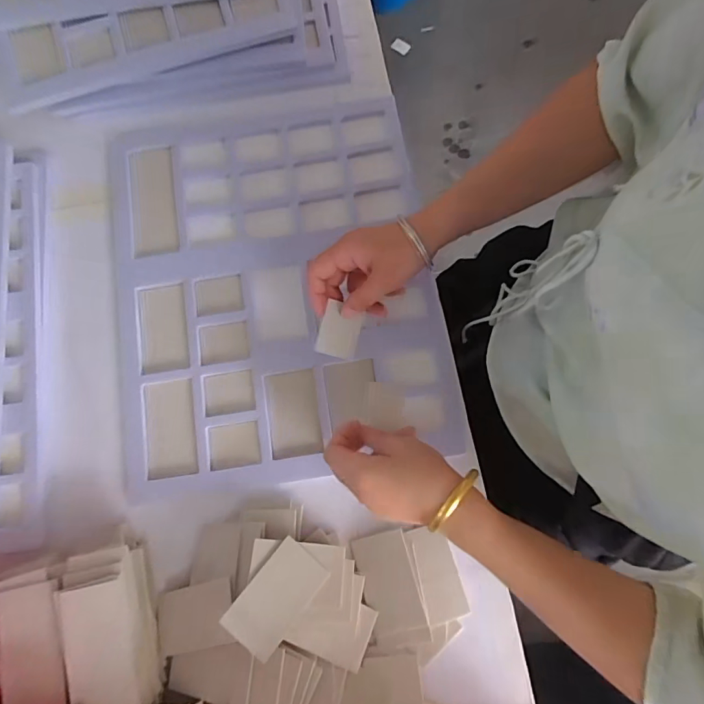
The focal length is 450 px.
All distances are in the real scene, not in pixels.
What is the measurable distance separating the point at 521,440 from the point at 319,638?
26.3 cm

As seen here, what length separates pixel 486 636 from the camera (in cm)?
44.9

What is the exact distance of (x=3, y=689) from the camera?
393 millimetres

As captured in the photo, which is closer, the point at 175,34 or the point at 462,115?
the point at 175,34

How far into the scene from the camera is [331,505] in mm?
458

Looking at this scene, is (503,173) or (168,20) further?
(168,20)

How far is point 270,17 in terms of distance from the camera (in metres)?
0.522

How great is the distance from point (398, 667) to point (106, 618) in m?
0.267

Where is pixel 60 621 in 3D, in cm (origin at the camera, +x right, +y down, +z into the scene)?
(-25.6, 23.6, 39.6)

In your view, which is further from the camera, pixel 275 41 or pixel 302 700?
pixel 275 41

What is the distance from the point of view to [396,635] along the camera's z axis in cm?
43.1

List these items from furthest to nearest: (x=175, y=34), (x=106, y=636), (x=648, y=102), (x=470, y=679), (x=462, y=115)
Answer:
(x=462, y=115), (x=175, y=34), (x=470, y=679), (x=106, y=636), (x=648, y=102)

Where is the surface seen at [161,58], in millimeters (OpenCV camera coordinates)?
(-221, -341, 518)

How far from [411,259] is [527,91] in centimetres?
131.6

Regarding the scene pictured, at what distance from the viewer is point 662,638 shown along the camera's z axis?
304 millimetres

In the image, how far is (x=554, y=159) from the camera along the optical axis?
0.388m

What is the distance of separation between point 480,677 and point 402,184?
526 mm

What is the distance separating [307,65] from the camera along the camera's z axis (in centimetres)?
53.9

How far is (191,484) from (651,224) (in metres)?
0.445

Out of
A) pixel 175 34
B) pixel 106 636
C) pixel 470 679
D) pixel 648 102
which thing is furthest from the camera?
pixel 175 34

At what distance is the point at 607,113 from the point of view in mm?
353

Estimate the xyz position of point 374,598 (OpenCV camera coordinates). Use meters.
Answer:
(0.021, 0.238, 0.438)

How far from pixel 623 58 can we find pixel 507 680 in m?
0.558
